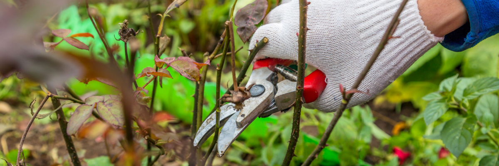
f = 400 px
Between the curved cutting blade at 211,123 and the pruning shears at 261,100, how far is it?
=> The real-world distance between the pruning shears at 261,100 and the curved cutting blade at 211,123 is approximately 2.0 inches.
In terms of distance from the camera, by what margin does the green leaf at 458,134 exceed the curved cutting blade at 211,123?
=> Behind the curved cutting blade at 211,123, at a greater camera distance, sits the green leaf at 458,134, by 2.6 inches.
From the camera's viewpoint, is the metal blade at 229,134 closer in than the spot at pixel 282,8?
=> yep
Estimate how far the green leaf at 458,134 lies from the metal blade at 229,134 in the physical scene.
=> Straight-line distance, the metal blade at 229,134 to the green leaf at 458,134: 9.8 inches.
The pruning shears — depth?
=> From the viewpoint of this photo, the pruning shears is 14.7 inches away.
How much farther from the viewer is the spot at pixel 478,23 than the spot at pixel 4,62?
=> In this image, the spot at pixel 478,23 is behind the spot at pixel 4,62 by roughly 9.4 inches.
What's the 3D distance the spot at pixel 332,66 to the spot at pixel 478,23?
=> distance from the spot at pixel 332,66 to the spot at pixel 478,23 is roughly 5.7 inches
